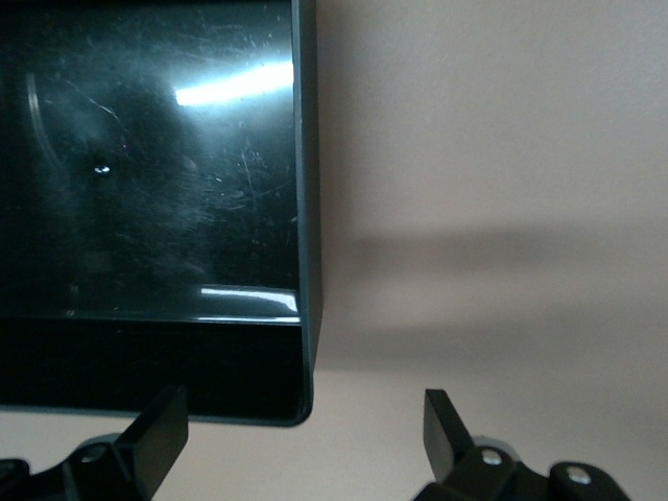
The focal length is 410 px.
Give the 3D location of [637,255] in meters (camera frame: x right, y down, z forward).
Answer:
(0.196, 0.002, 0.260)

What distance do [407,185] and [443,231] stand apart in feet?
0.128

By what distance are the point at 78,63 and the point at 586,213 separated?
13.70 inches

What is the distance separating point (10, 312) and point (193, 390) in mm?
207

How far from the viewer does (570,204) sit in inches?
10.15

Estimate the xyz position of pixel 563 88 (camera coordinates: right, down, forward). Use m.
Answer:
(0.138, -0.100, 0.243)

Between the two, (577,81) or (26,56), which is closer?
(577,81)

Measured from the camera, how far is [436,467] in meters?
0.128

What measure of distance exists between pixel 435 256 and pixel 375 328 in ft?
0.220

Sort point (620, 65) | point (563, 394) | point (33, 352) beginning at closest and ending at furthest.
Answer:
point (620, 65)
point (33, 352)
point (563, 394)

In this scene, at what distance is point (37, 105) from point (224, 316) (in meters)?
0.195

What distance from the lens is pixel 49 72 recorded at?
27.1cm

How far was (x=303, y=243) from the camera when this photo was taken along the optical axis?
18.1 centimetres

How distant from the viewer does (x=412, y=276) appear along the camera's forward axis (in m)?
0.279

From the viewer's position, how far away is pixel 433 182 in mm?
263

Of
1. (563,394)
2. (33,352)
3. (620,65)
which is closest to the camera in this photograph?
(620,65)

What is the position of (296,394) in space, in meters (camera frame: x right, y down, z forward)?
(-0.020, 0.073, 0.207)

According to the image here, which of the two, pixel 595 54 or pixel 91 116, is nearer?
pixel 595 54

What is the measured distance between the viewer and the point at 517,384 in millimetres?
289

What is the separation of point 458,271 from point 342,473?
187mm

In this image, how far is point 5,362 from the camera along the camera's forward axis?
0.250m

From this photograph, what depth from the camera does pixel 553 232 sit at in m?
0.263
